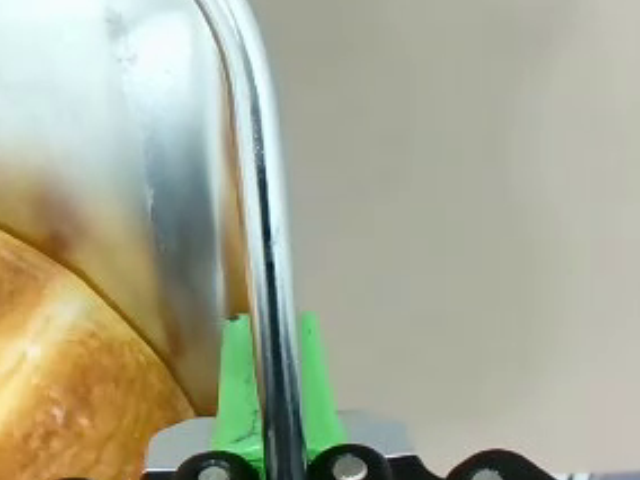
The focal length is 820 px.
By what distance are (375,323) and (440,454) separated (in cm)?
9.0

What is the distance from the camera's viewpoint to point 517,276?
38.3 centimetres

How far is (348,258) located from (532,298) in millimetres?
93

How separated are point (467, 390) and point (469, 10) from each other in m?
0.19

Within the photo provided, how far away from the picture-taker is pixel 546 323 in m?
0.39

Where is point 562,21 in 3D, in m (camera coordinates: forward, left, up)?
(0.335, -0.106, 0.093)

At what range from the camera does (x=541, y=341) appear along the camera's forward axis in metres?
0.40

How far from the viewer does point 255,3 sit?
0.33 meters

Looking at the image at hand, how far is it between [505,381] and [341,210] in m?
0.13

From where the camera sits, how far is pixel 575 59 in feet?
1.12

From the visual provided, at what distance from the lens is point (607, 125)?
35.3 centimetres

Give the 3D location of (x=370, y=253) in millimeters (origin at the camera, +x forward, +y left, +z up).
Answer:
(379, -24, -6)

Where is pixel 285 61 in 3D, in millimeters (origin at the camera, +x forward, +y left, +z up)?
(342, 15, 76)

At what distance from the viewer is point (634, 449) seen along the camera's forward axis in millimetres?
428

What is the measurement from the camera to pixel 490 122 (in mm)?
353

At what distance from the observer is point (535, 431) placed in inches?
16.56

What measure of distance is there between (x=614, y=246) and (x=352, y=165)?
13.4 centimetres
